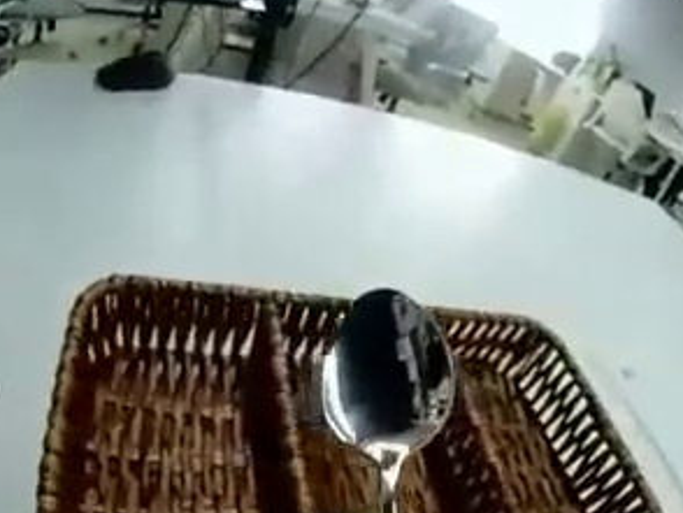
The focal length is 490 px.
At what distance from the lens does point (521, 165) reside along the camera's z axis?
2.436 ft

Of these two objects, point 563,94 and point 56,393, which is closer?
point 56,393

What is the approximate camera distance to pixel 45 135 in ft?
1.254

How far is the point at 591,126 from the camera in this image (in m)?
2.742

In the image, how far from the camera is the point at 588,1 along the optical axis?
3.328 meters

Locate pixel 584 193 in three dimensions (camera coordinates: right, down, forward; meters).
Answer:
(0.402, -0.115, 0.753)

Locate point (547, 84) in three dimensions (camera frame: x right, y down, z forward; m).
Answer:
(1.399, -1.241, 3.099)

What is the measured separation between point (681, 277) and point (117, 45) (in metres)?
3.094

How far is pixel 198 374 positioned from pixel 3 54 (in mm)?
3023

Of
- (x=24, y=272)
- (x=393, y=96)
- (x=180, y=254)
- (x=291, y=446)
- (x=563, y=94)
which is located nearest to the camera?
(x=291, y=446)

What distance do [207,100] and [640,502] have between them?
0.561 metres

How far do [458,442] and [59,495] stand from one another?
0.166 meters

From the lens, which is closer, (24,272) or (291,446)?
(291,446)

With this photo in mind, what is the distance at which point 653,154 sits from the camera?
273.0cm

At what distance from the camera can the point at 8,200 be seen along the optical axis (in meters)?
0.297

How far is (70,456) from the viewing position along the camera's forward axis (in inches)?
5.77

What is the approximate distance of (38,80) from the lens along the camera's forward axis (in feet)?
1.591

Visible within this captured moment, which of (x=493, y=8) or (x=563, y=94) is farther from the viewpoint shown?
(x=493, y=8)

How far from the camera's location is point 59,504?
0.393 ft

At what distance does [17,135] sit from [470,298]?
1.388 ft

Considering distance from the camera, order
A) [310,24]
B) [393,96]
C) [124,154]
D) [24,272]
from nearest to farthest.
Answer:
[24,272]
[124,154]
[310,24]
[393,96]

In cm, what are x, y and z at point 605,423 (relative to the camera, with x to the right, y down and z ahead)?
(13.5, 8.3, 21.7)

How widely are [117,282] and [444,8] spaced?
9.185 ft
